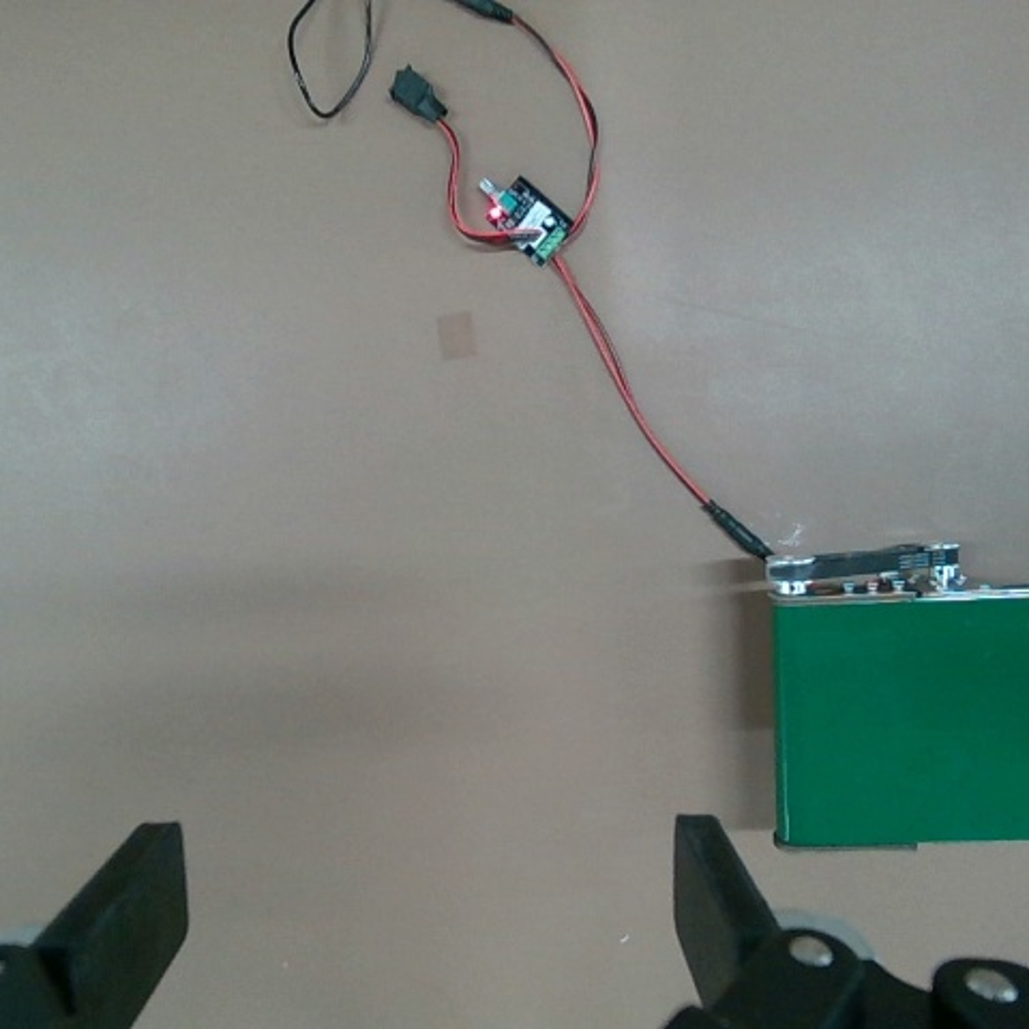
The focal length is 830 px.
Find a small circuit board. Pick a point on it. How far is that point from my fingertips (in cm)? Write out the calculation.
Where the fingertips would meet: at (434, 837), depth ~ 16.4 cm
Small circuit board: at (519, 209), depth ~ 53.4 cm
Ahead = object depth - fingertip depth = 53.4 - 16.4 = 37.0 cm
Right of the fingertips ~ 3.2 cm
Down from the fingertips ~ -26.5 cm
Straight-line distance = sqrt(ahead**2 + right**2 + down**2) = sqrt(37.0**2 + 3.2**2 + (-26.5)**2) = 45.6 cm
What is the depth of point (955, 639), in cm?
48.2
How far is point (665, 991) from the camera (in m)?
0.590
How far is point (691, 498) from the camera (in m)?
0.553
